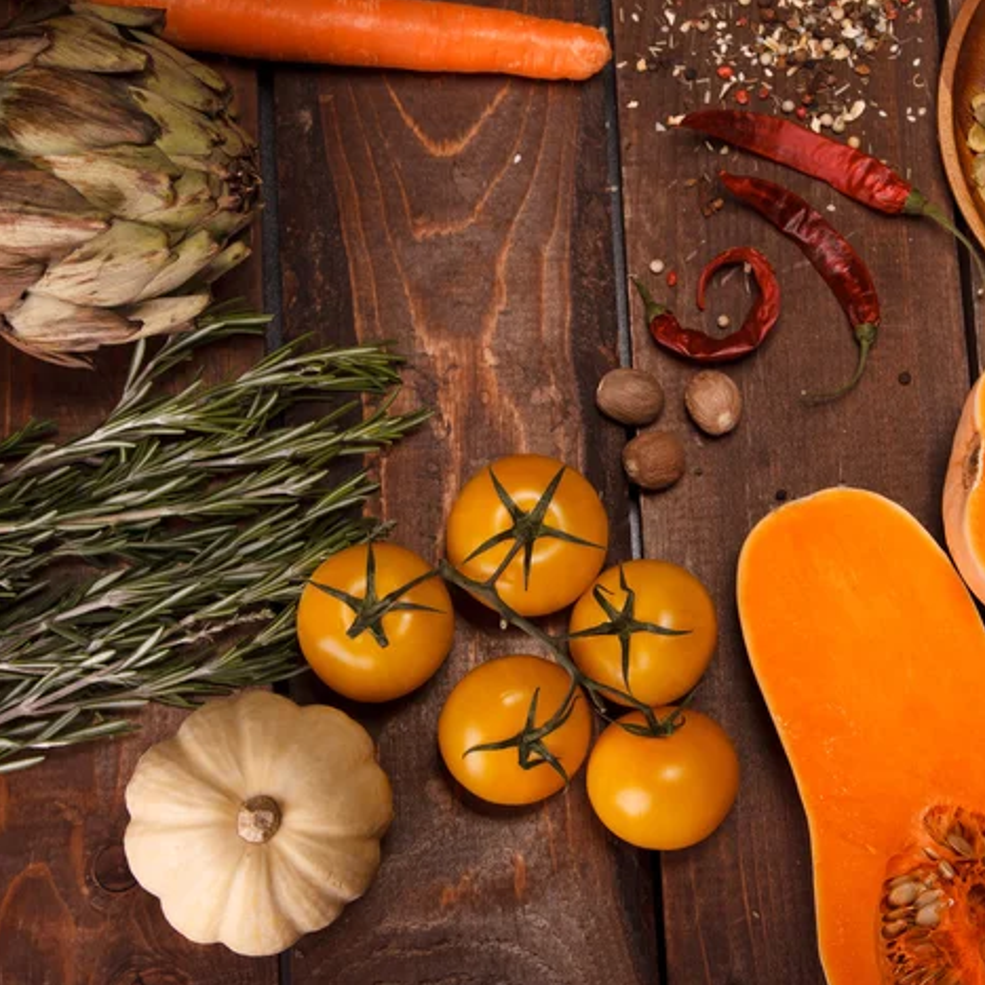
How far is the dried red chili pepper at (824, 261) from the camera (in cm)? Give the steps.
Endpoints: (751, 176), (840, 399)
Physical size ≈ 9.1 cm
Apparent size = √((840 - 751)² + (399 - 176)²) = 240 px
Focal length ≈ 1900 px
Depth = focal length × physical size / apparent size = 1900 × 9.1 / 240 = 72.0 cm
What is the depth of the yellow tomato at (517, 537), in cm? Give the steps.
Endpoints: (444, 536), (609, 536)
Physical size ≈ 5.7 cm
Apparent size = 609 - 444 = 165 px
Depth = focal length × physical size / apparent size = 1900 × 5.7 / 165 = 65.6 cm
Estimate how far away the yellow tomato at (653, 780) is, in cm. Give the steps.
Endpoints: (585, 780), (739, 780)
Physical size ≈ 5.2 cm
Apparent size = 739 - 585 = 154 px
Depth = focal length × physical size / apparent size = 1900 × 5.2 / 154 = 64.2 cm
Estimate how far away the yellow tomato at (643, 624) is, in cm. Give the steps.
Endpoints: (569, 632), (717, 632)
Physical size ≈ 5.1 cm
Apparent size = 717 - 569 = 148 px
Depth = focal length × physical size / apparent size = 1900 × 5.1 / 148 = 65.5 cm
